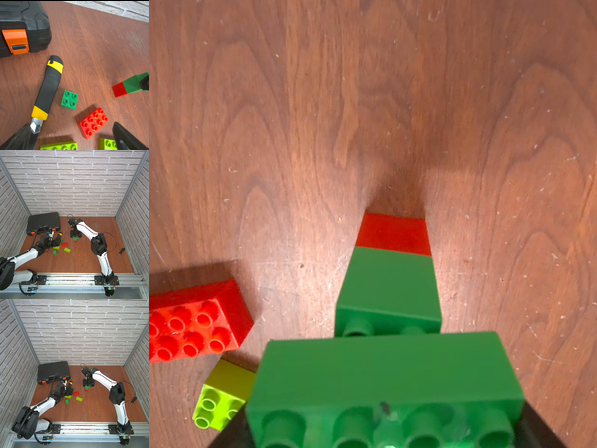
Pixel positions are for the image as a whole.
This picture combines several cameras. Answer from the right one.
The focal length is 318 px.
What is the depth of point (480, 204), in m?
0.163
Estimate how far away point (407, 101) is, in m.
0.147
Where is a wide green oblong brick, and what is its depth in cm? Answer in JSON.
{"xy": [387, 385], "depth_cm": 7.2}
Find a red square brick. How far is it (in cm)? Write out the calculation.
Location: (394, 233)
Edge pixels: (359, 228), (428, 237)
Size in the image = sqrt((428 - 359)**2 + (237 - 228)**2) = 70 px
Real size ~ 3.1 cm
Depth = focal length * real size / size in the image = 318 * 3.1 / 70 = 14.1 cm
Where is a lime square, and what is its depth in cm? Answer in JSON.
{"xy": [222, 394], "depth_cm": 18.8}
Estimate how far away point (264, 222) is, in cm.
16.9
